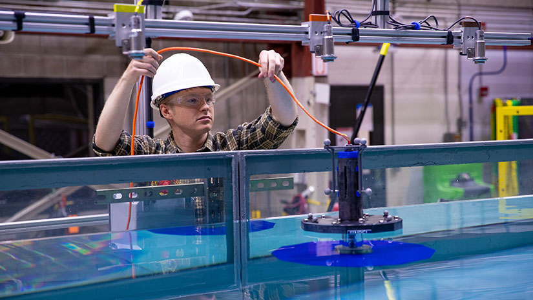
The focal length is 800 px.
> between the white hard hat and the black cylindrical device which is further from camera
white hard hat
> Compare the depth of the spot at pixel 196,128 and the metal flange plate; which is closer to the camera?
metal flange plate
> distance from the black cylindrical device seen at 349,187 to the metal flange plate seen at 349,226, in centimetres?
14
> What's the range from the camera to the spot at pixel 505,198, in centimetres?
357
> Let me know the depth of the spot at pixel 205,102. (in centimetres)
360
